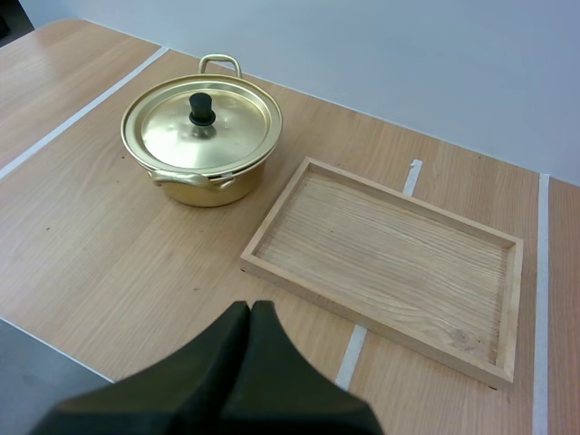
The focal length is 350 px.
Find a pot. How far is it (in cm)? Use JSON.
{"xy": [203, 185], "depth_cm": 33.0}
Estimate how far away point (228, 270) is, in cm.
35.8
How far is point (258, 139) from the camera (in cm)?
37.2
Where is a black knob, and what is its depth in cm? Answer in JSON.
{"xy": [201, 108], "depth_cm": 35.8}
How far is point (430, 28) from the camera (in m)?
0.401
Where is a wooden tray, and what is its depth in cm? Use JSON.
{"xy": [380, 249], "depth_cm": 37.4}
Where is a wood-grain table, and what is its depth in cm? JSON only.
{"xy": [100, 246], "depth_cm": 36.3}
